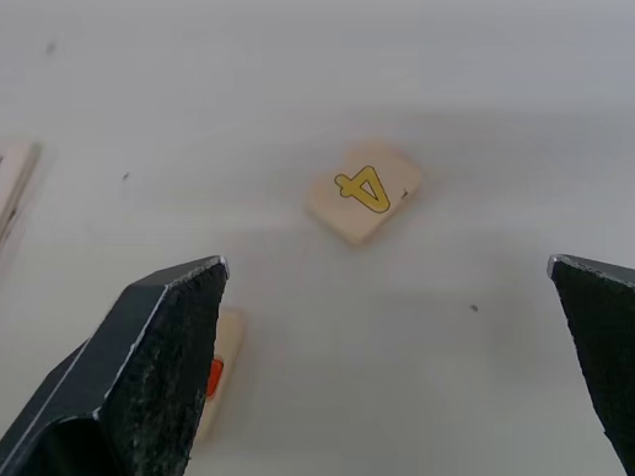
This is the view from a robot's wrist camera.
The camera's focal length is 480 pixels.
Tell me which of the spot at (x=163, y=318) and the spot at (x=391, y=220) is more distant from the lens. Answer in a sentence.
From the camera's viewpoint, the farther of the spot at (x=163, y=318) and the spot at (x=391, y=220) is the spot at (x=391, y=220).
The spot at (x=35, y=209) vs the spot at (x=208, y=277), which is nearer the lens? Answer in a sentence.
From the camera's viewpoint, the closer of the spot at (x=35, y=209) and the spot at (x=208, y=277) is the spot at (x=208, y=277).
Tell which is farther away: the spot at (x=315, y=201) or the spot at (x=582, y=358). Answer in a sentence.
Ranking the spot at (x=315, y=201) and the spot at (x=582, y=358) by depth, the farther comes out as the spot at (x=315, y=201).
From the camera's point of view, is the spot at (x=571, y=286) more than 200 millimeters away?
no
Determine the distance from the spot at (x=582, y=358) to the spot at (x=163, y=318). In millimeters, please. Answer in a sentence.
The segment joining the spot at (x=582, y=358) and the spot at (x=163, y=318) has a length of 74 millimeters.
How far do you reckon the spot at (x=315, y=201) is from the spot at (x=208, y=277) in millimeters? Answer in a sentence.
The segment joining the spot at (x=315, y=201) and the spot at (x=208, y=277) has a length of 78 millimeters.
